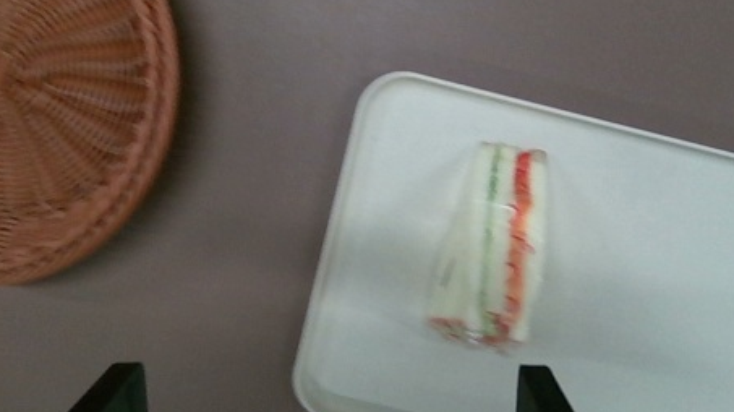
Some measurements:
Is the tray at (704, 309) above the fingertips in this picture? Yes
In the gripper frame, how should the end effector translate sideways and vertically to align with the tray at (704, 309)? Right 24.9 cm and down 9.8 cm
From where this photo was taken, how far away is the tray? 46.0 cm
